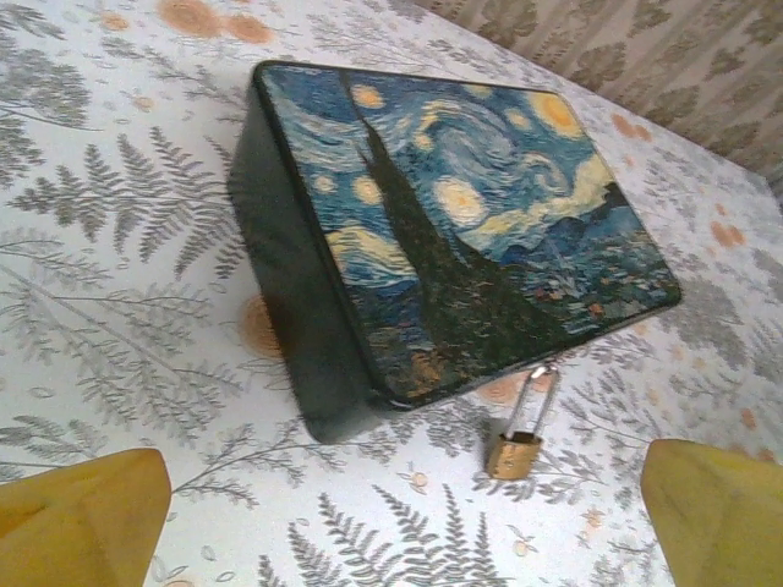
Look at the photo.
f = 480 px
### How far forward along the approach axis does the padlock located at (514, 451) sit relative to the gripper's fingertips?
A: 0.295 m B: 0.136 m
B

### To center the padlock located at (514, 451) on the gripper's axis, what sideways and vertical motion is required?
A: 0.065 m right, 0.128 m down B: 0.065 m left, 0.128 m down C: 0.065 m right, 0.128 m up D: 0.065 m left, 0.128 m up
A

